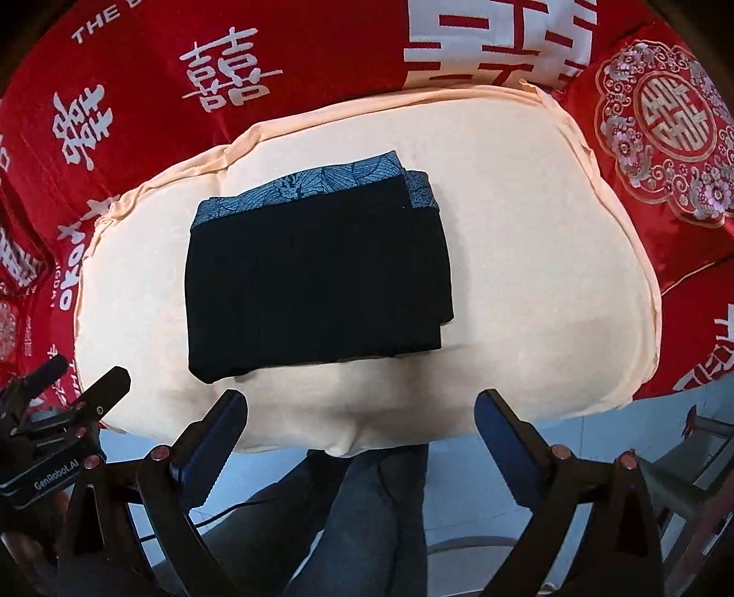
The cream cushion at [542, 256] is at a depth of 29.2 centimeters.
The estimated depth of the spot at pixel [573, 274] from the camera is 28.2 centimeters.
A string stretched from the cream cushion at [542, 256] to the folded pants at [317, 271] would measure 26.9 centimeters.
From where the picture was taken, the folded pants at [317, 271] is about 25.5 centimeters away.
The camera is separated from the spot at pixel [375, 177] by 24.4 centimeters.
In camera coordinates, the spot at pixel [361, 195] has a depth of 25.2 centimeters.
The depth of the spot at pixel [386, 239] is 24.5 centimeters.
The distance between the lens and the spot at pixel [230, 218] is 27.6 centimeters.
